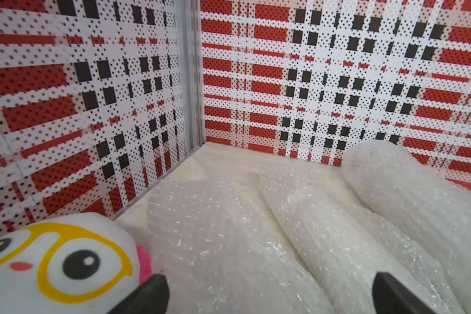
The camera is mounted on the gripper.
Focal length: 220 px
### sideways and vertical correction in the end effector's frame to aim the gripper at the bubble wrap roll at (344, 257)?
73 mm right / 83 mm down

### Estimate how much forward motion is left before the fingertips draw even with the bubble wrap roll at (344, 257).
85 mm

